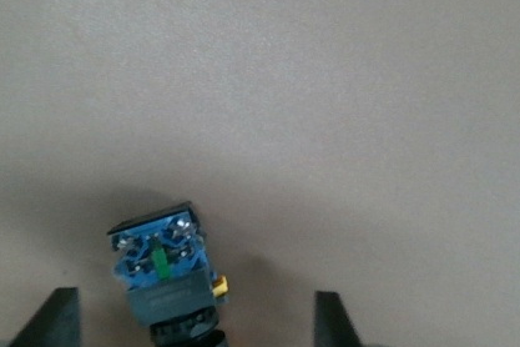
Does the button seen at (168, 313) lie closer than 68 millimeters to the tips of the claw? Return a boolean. true
